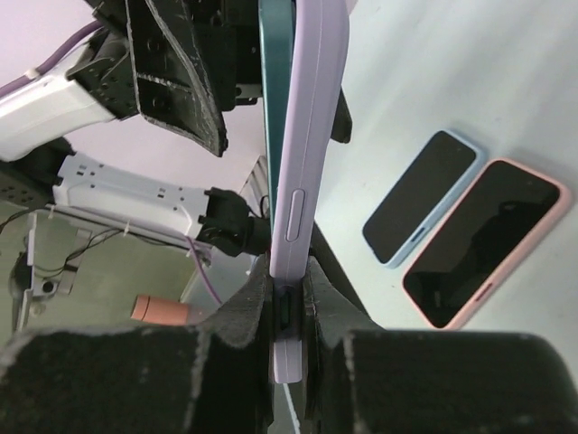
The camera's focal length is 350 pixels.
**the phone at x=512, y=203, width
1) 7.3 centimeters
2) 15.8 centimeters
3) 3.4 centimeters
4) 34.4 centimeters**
1)

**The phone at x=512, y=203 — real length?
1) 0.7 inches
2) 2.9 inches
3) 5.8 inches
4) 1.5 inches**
3)

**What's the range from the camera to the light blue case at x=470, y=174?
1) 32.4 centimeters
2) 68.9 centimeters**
1)

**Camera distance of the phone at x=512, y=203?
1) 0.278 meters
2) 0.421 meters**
1)

